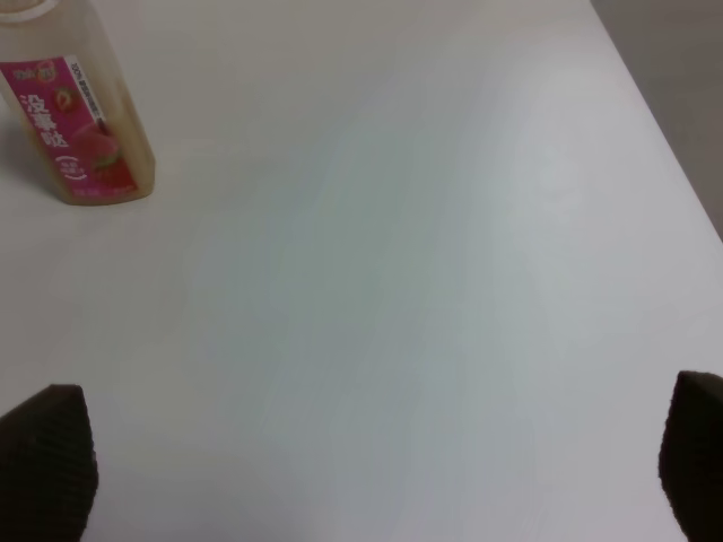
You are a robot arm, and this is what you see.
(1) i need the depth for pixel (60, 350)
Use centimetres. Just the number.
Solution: 36.0
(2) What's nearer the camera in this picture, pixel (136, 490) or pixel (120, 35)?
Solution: pixel (136, 490)
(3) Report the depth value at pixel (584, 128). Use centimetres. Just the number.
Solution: 46.6
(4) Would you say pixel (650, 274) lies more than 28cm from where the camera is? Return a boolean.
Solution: true
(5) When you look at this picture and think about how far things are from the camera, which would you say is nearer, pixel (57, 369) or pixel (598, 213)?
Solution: pixel (57, 369)
